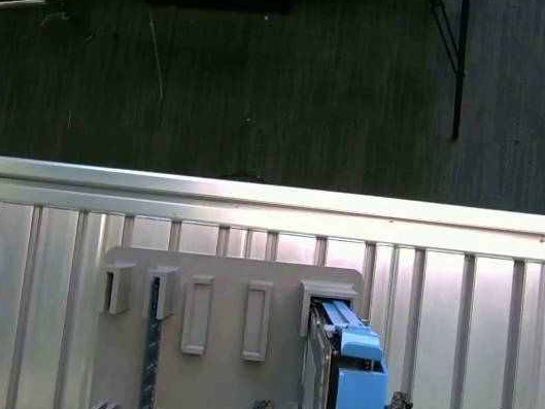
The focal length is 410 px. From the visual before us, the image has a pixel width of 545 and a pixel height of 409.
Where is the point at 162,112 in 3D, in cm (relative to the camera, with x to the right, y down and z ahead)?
(-31.3, -26.0, 117.7)

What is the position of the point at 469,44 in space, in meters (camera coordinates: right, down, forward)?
(0.562, -0.455, 1.161)

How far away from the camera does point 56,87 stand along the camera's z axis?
120.3 cm

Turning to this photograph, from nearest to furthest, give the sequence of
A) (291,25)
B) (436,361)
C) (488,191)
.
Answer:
(436,361) → (488,191) → (291,25)

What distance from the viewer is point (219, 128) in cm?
116.3

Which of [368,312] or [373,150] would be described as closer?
[368,312]

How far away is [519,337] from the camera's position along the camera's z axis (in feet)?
1.02

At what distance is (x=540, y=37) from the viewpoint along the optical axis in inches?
45.55

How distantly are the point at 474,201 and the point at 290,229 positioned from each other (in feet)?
3.13

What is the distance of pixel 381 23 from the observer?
1178 millimetres

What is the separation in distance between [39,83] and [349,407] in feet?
4.38

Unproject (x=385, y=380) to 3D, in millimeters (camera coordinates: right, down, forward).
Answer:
(47, 73, 164)

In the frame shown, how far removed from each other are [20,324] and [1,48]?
1204mm

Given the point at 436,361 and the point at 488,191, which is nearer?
the point at 436,361

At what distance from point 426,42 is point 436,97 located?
6.38 inches

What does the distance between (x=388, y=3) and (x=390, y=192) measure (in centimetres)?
54.8

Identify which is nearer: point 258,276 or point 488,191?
point 258,276

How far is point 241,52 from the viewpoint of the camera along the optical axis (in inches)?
46.66

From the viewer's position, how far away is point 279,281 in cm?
31.7

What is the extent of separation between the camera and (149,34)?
3.945 ft

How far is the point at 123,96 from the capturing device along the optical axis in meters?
1.19

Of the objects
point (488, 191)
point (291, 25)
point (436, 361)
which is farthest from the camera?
point (291, 25)

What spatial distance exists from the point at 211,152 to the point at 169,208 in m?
0.84
